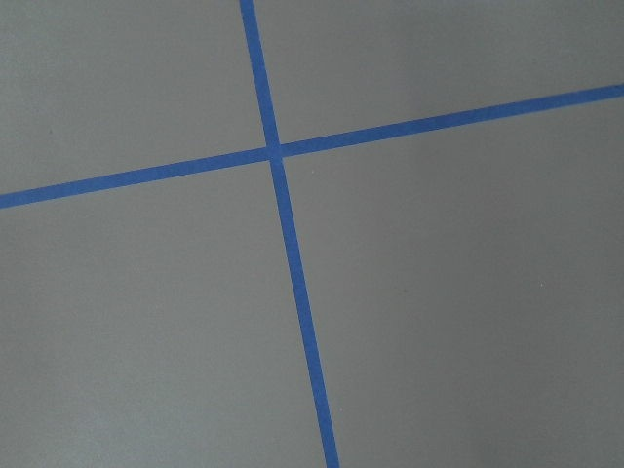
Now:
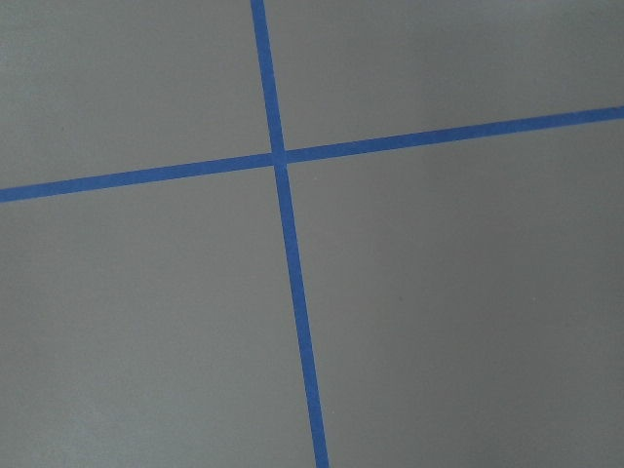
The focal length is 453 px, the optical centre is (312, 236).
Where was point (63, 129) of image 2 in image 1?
[52, 132]
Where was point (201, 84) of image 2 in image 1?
[191, 79]
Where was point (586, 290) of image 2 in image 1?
[595, 274]
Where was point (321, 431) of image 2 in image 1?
[329, 429]
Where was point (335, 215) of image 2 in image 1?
[335, 209]
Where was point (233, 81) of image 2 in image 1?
[224, 75]
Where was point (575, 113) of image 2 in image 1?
[577, 93]
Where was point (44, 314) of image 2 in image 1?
[42, 322]
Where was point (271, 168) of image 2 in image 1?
[266, 162]
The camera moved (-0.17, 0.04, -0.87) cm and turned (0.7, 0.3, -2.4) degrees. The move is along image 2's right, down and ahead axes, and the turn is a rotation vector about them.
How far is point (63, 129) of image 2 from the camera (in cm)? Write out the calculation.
In image 1: (52, 132)
Lens distortion: small
Corrected for the turn = (52, 132) rotated by (-0.7, -0.3, 2.4) degrees = (54, 127)
Parallax in x = 54 − 63 = -9 px, too small to triangulate
Depth by eye ≈ 34.3 cm
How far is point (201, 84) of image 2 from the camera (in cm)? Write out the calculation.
In image 1: (191, 79)
Lens distortion: small
Corrected for the turn = (191, 79) rotated by (-0.7, -0.3, 2.4) degrees = (196, 80)
Parallax in x = 196 − 201 = -5 px, too small to triangulate
Depth by eye ≈ 34.5 cm
